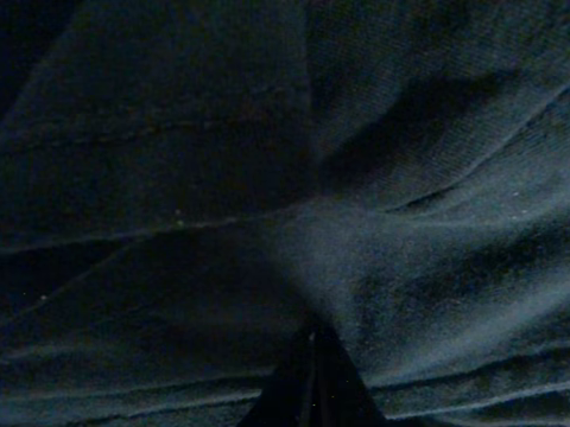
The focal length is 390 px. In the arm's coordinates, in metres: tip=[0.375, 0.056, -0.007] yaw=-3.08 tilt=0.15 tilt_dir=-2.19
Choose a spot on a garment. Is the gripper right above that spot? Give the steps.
Garment: pixel (396, 166)
Where the gripper would land: (313, 346)
Error right in the picture ≈ 0.017 m
Error up in the picture ≈ 0.047 m
Picture right, in the arm's axes = (cos(yaw), sin(yaw)) = (cos(-3.08), sin(-3.08)) = (-0.998, -0.062)
Picture up, in the arm's axes = (-sin(yaw), cos(yaw)) = (0.062, -0.998)
Move = error right · picture right + error up · picture up = 0.017 · (-0.998, -0.062) + 0.047 · (0.062, -0.998) = (-0.014, -0.048) m
Goal = tip + move = (0.375, 0.056) + (-0.014, -0.048) = (0.361, 0.008) m
Distance to move = √((-0.014)² + (-0.048)²) = 0.050 m
Lined up (within 0.02 m)? 0.050 ≥ 0.02, so no
